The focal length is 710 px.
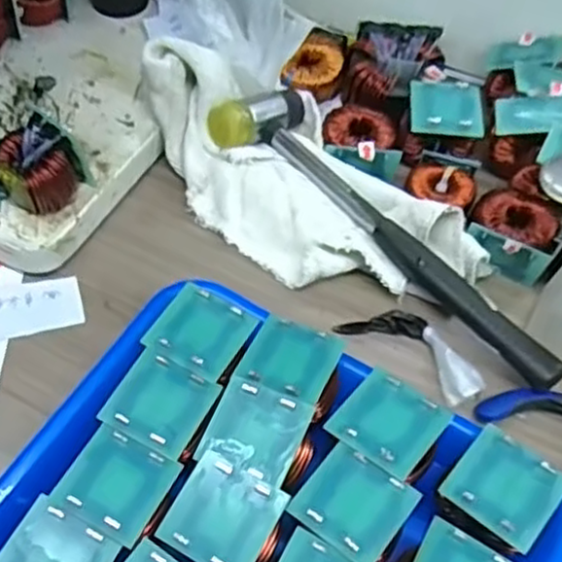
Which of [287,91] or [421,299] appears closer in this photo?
[421,299]

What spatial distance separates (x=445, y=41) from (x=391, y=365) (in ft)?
0.89

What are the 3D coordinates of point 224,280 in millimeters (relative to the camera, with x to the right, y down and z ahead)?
(-37, 0, 452)

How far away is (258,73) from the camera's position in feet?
1.66

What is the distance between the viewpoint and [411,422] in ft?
1.14

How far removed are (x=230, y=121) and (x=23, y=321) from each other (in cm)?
18.6

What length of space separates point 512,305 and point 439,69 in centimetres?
18.1

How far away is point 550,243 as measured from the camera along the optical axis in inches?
18.25

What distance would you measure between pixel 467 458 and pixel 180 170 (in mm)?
262

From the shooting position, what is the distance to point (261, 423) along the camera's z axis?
33.8 centimetres

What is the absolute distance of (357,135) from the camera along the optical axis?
50.1 centimetres

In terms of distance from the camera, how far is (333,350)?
1.199ft

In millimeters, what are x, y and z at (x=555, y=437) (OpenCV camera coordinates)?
(150, 87, 405)

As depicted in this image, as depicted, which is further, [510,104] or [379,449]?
[510,104]

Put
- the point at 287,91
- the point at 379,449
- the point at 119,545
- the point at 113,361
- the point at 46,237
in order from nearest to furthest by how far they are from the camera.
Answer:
the point at 119,545 < the point at 379,449 < the point at 113,361 < the point at 46,237 < the point at 287,91

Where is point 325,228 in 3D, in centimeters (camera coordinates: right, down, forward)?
(2.7, -3.1, 45.7)

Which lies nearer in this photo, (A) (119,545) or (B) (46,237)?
(A) (119,545)

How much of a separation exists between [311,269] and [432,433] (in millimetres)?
135

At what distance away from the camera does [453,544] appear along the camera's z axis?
0.32 metres

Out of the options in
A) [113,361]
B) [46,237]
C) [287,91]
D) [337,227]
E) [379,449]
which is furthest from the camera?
[287,91]

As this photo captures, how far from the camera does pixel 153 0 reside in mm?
552

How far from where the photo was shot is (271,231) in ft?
1.51

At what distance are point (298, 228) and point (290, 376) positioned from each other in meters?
0.13
